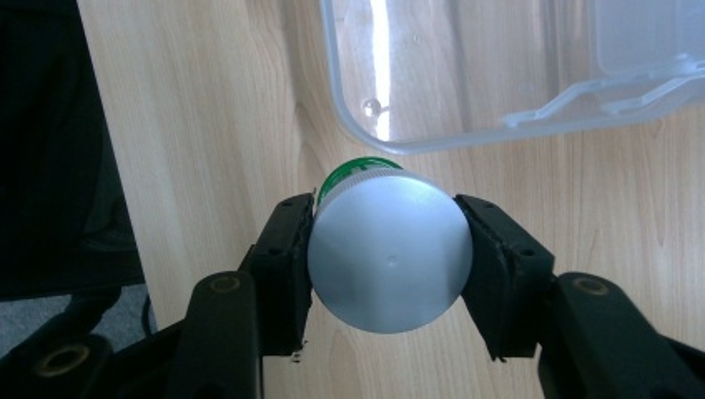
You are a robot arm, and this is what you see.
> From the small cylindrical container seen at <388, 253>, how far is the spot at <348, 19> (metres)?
My estimate is 0.221 m.
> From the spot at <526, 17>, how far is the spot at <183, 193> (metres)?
My estimate is 0.284 m.
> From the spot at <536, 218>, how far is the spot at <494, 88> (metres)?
My estimate is 0.108 m.
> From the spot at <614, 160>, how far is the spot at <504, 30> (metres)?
My estimate is 0.138 m.
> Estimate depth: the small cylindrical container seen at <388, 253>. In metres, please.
Somewhere near 0.085 m.
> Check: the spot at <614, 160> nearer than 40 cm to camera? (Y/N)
Y
